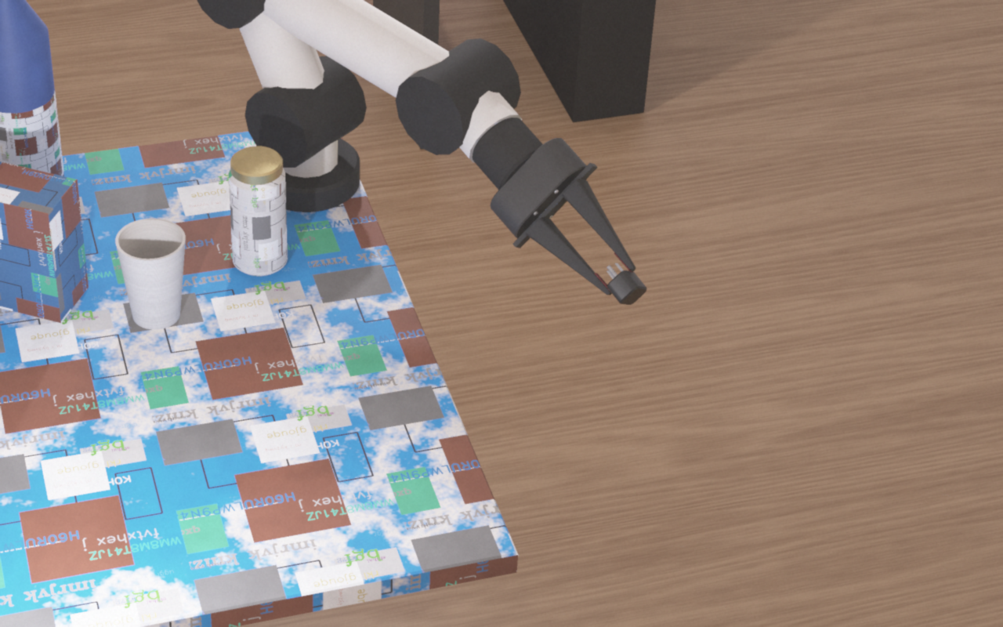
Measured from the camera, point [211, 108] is 432 centimetres away.
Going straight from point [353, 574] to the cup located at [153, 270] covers 43 centimetres.
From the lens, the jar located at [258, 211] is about 232 centimetres away.
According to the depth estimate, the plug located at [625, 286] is 225 centimetres from the camera.
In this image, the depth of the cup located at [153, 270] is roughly 224 centimetres.
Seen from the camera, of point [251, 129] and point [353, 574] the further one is point [251, 129].
